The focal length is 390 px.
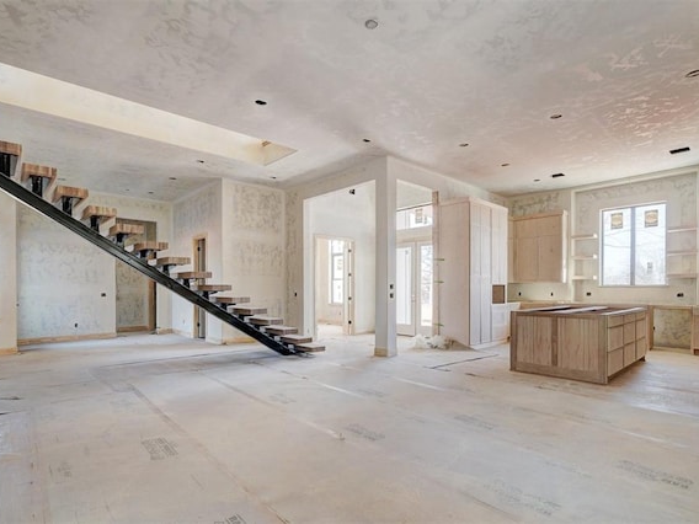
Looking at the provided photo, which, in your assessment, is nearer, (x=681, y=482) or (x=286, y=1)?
(x=681, y=482)

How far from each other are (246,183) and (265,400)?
523cm

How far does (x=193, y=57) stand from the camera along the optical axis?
137 inches

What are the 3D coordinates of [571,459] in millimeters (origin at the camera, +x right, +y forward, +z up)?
(1470, 2635, -1311)

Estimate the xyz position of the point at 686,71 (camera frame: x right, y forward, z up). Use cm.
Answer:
(325, 389, 184)

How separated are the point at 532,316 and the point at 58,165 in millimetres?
7859

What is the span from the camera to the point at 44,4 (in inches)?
110

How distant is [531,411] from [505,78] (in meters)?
3.22

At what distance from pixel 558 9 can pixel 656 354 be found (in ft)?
20.5

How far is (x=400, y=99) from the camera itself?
4.36m

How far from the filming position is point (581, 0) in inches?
113

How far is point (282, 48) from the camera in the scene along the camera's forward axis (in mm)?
3368

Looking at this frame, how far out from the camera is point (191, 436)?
2906 mm

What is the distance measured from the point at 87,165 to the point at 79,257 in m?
2.75

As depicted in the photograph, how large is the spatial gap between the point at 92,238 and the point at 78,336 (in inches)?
176

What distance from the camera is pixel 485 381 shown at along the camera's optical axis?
4.69 m

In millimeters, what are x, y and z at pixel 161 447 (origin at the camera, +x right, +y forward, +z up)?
(-1329, 2702, -1309)

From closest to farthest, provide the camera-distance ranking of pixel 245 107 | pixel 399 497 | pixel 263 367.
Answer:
pixel 399 497
pixel 245 107
pixel 263 367

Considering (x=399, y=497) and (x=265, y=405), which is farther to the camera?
(x=265, y=405)

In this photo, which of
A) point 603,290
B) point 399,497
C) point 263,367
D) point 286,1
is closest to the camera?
point 399,497

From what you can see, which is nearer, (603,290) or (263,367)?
(263,367)

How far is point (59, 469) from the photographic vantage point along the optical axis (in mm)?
2364

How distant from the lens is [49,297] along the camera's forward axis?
7.93m
